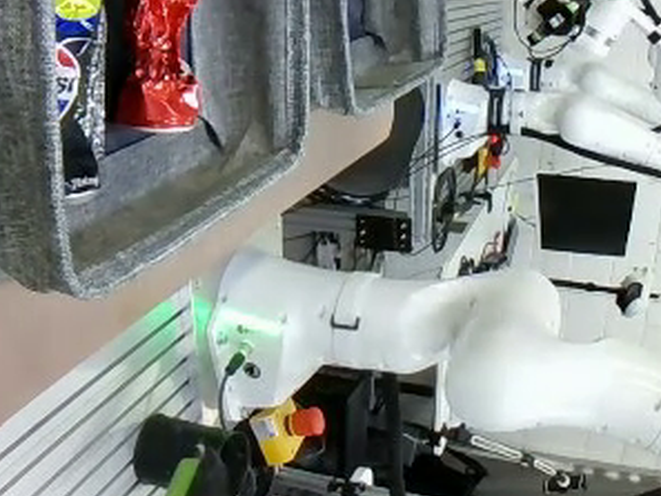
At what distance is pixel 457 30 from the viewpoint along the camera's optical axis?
210.7 cm

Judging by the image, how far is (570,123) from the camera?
74.17 inches

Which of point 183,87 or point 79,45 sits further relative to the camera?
point 183,87

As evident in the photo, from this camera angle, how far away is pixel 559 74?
207.9cm

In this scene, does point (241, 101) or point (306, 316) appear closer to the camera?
point (241, 101)

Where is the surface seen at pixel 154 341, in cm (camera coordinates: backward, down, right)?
(-85.7, 10.0, -19.1)

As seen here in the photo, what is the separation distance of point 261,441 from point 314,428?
0.246 feet

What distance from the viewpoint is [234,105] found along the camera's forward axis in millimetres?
585

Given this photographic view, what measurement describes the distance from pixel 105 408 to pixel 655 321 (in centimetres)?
335.1

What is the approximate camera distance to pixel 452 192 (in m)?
2.18

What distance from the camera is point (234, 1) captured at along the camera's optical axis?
0.56 metres

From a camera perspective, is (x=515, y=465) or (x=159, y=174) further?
(x=515, y=465)

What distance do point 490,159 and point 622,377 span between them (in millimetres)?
1695

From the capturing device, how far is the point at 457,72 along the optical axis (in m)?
2.06

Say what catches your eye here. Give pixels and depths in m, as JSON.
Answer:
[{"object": "dark can", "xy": [79, 85], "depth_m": 0.382}, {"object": "crushed red can", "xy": [154, 27], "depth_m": 0.454}]

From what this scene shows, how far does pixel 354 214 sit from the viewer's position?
6.897ft

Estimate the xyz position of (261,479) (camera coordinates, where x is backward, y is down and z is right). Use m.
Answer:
(-1.072, 0.315, -0.097)

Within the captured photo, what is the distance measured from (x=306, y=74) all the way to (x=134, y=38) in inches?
6.31
